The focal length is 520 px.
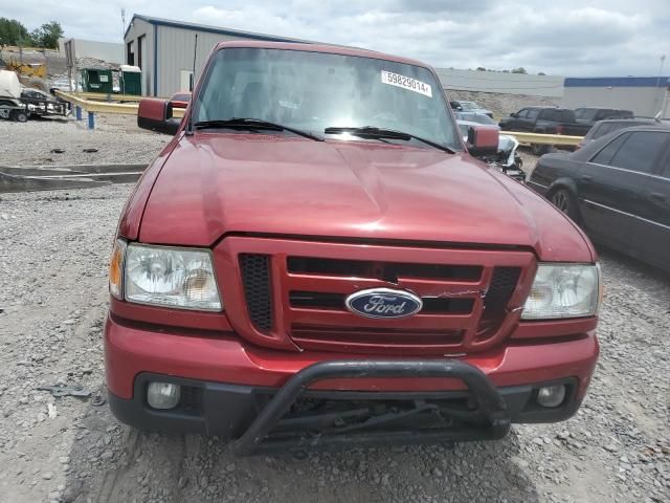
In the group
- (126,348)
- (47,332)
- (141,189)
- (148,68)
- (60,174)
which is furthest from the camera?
(148,68)

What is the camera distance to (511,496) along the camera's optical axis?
2334 mm

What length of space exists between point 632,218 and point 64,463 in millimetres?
5466

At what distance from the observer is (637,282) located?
5.36m

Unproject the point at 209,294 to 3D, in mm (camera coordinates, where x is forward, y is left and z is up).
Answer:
(1782, 427, -148)

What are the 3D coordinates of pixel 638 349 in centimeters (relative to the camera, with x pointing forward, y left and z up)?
(390, -226, -73)

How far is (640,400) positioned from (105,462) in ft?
9.93

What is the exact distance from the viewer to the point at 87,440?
2.46 m

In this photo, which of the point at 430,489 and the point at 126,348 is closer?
the point at 126,348

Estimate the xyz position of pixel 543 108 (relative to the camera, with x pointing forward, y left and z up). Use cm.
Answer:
(2023, -809, 554)

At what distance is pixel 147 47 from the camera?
37.1 m

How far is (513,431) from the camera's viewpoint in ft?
9.09

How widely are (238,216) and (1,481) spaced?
156cm

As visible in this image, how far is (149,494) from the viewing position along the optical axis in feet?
7.07

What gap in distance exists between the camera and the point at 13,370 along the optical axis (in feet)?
9.78

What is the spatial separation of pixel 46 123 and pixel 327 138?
21.9m

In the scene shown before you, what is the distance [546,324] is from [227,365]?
1.18 metres

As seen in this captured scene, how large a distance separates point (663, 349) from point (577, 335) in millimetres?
2415

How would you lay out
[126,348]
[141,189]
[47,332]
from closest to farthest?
[126,348] < [141,189] < [47,332]

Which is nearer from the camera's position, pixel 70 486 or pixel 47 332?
pixel 70 486

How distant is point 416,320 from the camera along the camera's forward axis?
1805 mm

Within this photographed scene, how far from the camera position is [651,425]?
295 cm

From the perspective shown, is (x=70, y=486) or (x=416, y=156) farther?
(x=416, y=156)
